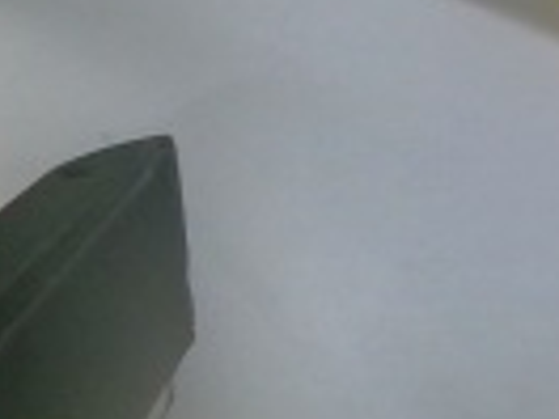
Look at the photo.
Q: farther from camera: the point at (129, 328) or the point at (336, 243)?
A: The point at (336, 243).
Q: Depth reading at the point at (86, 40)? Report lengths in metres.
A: 0.288 m.
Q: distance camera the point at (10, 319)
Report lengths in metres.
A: 0.073 m.
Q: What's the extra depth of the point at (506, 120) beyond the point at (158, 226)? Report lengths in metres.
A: 0.116 m.
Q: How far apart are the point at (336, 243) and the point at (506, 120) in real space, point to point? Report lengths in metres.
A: 0.050 m.
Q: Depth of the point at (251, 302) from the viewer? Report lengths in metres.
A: 0.199 m.
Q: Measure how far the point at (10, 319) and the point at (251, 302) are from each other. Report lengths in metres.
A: 0.128 m.
